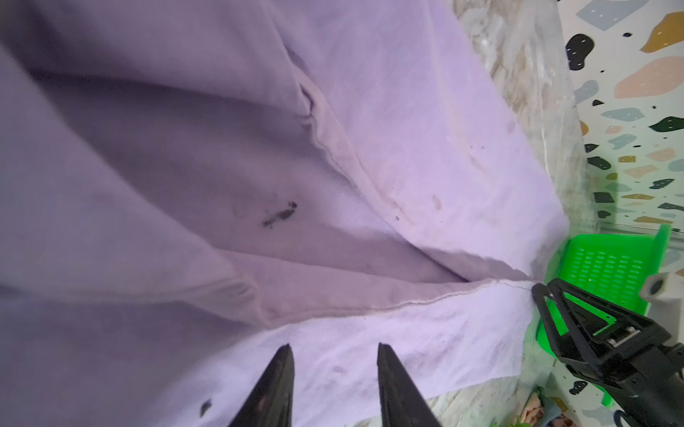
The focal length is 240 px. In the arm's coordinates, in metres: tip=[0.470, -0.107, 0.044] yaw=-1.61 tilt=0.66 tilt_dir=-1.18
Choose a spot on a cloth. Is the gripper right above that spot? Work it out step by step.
Cloth: at (276, 163)
Going straight down, the gripper lands at: (299, 324)
Gap right in the image: about -0.009 m
Gap up in the image: about 0.072 m
Image right, in the arm's axes = (cos(yaw), sin(yaw)) = (cos(-1.61), sin(-1.61)) = (-0.039, -0.999)
Image up, in the arm's axes = (-sin(yaw), cos(yaw)) = (0.999, -0.039)
Move = gap right * image right + gap up * image up = -0.009 * (-0.039, -0.999) + 0.072 * (0.999, -0.039) = (0.072, 0.006) m
New position = tip + move = (0.470, -0.107) + (0.072, 0.006) = (0.542, -0.101) m
Length of the move = sqrt(0.072^2 + 0.006^2) = 0.072 m
Lined up (within 0.02 m)? 0.072 >= 0.02, so no
